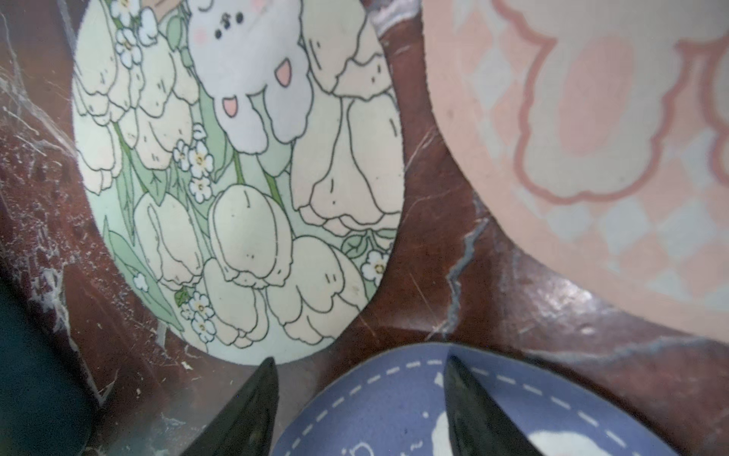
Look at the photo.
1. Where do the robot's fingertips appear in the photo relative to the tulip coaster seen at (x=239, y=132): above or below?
below
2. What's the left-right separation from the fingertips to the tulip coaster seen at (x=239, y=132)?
left 5 cm
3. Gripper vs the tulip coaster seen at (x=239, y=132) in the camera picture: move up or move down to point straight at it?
up
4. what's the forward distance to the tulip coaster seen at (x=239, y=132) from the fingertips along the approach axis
approximately 5 cm
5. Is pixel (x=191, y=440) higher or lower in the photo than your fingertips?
lower
